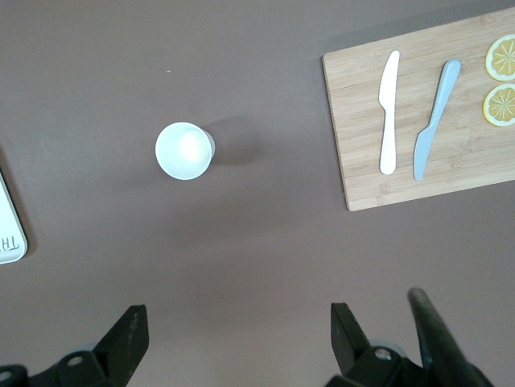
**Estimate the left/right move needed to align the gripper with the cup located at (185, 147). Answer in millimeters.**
98 to the left

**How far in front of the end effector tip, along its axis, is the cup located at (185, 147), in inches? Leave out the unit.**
13

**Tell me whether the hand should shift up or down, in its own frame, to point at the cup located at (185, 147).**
up

